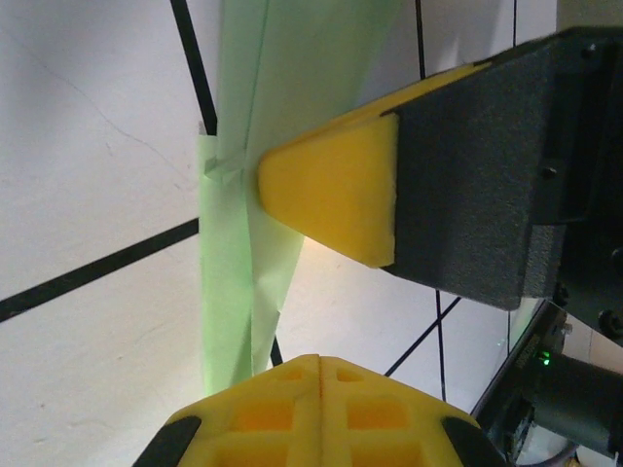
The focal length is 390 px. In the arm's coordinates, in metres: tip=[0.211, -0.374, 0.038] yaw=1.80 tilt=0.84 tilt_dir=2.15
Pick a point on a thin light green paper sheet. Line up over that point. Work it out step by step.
Thin light green paper sheet: pixel (295, 55)
Spot straight below the gripper: (246, 339)
Error right in the image: about 0.020 m
Error up in the image: about 0.081 m
Image right, in the arm's axes = (cos(yaw), sin(yaw)) = (cos(1.80), sin(1.80)) = (-0.227, 0.974)
Image up, in the arm's axes = (-sin(yaw), cos(yaw)) = (-0.974, -0.227)
Move = error right * image right + error up * image up = 0.020 * (-0.227, 0.974) + 0.081 * (-0.974, -0.227) = (-0.083, 0.001) m
Goal = tip + move = (0.211, -0.374) + (-0.083, 0.001) = (0.128, -0.373) m
Distance to move = sqrt((-0.083)^2 + 0.001^2) = 0.083 m
Lined up already (within 0.02 m)? 0.083 >= 0.02, so no
